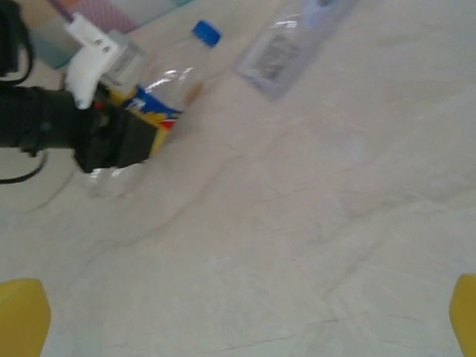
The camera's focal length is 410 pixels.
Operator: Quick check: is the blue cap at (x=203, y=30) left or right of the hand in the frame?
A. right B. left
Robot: B. left
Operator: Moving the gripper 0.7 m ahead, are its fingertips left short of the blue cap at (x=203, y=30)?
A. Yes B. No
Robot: B. No
